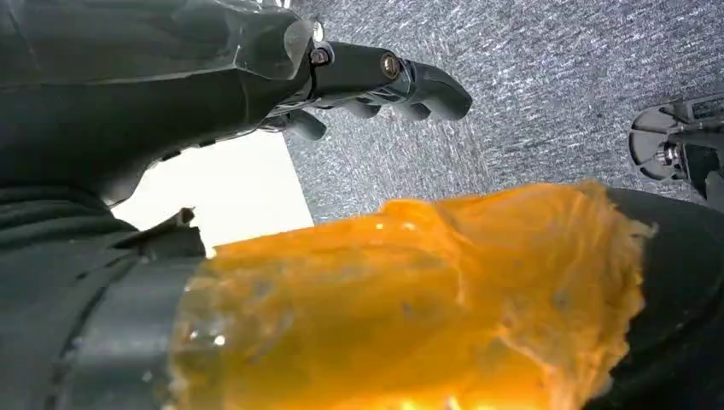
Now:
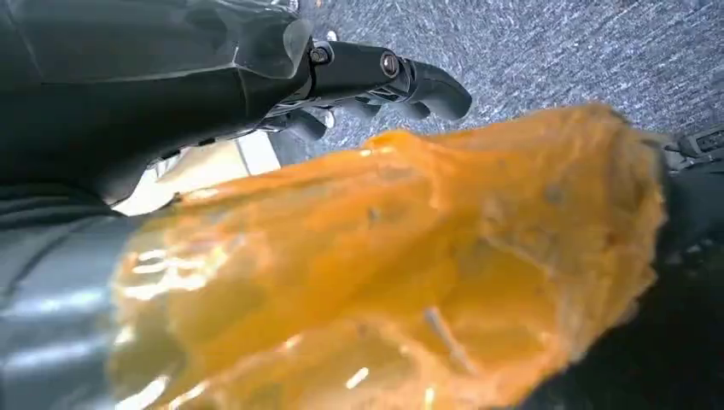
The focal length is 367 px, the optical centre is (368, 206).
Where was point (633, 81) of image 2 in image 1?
[645, 34]
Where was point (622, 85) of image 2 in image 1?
[634, 37]
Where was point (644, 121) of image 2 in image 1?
[645, 80]
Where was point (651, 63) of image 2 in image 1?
[670, 16]
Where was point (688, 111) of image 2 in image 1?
[691, 75]
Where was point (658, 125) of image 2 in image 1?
[658, 86]
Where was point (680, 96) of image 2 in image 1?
[687, 58]
